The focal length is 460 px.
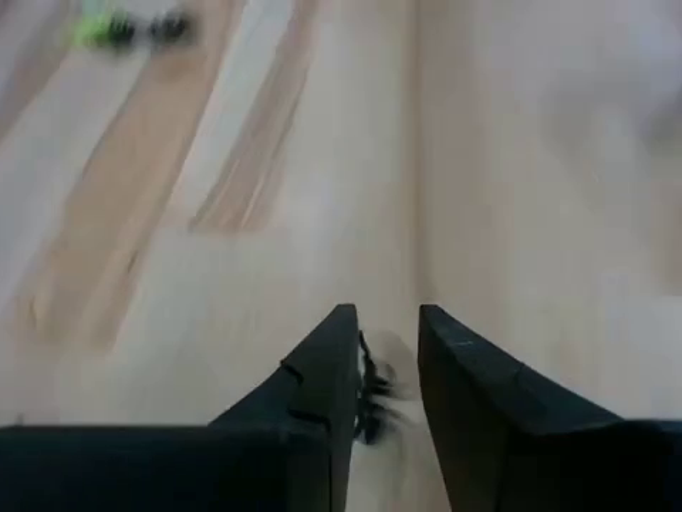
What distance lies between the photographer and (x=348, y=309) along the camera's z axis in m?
0.105

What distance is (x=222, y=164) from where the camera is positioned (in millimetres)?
196

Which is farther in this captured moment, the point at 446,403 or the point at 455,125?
the point at 455,125

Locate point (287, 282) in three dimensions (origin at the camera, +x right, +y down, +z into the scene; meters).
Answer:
(-0.018, 0.009, 0.162)

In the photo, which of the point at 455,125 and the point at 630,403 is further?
the point at 455,125

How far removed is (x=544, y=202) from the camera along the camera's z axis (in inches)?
6.97

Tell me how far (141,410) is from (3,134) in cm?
15.7

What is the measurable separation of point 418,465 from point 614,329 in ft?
0.255

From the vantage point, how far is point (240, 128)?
20.8cm

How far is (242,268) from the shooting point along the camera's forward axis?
0.166 meters

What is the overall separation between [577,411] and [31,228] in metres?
0.195

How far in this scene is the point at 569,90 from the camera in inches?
8.47

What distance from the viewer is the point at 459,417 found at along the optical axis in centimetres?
8.0

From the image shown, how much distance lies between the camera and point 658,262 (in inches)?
6.30

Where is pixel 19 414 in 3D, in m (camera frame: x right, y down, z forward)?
(-0.096, 0.047, 0.139)

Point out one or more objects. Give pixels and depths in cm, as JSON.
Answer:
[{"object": "small black plastic spider", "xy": [372, 384], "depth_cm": 14.0}]

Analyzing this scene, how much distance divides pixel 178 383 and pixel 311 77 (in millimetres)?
157

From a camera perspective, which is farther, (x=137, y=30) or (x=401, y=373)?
(x=137, y=30)
